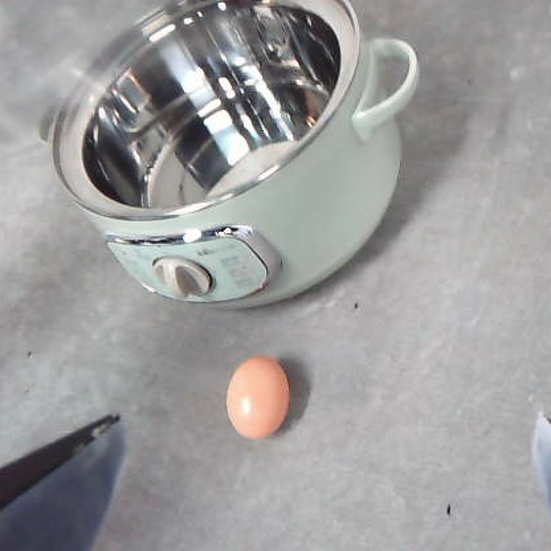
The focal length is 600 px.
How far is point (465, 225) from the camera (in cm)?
45.9
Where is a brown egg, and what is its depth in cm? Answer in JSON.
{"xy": [257, 394], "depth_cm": 40.3}
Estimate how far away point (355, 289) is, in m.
0.462
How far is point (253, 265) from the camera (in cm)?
39.8
